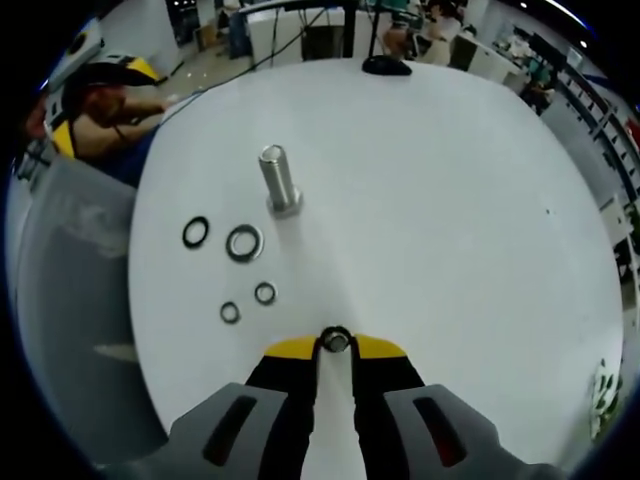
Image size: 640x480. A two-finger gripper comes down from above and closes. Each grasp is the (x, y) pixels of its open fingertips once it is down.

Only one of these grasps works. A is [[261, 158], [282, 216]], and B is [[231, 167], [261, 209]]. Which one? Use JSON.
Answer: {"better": "A", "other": "slips"}

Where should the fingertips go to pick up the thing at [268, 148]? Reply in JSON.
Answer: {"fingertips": [[253, 208], [305, 159]]}

